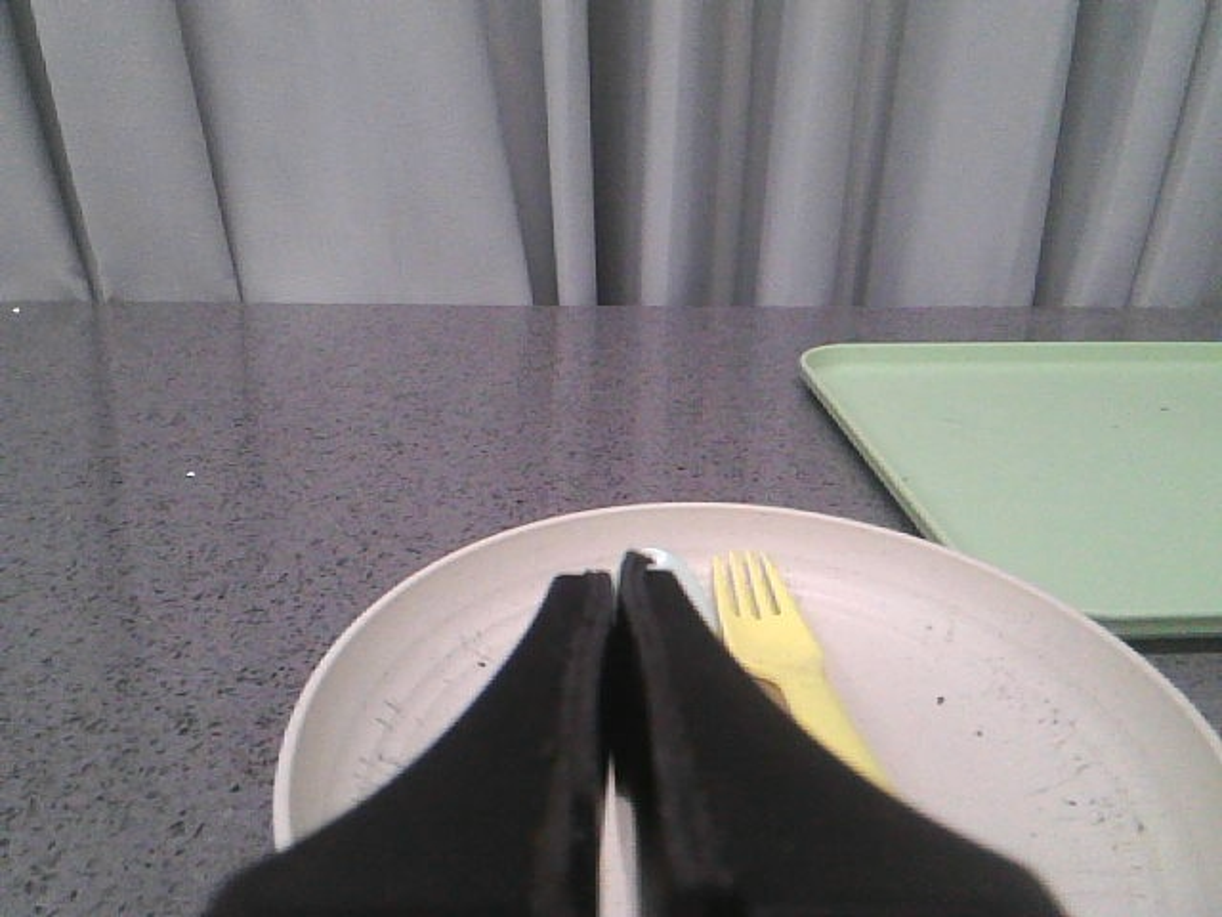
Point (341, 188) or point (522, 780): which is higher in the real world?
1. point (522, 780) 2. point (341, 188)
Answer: 1
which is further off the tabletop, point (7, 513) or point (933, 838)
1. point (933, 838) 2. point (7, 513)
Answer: 1
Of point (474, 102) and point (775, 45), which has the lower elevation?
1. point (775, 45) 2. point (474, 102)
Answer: 2
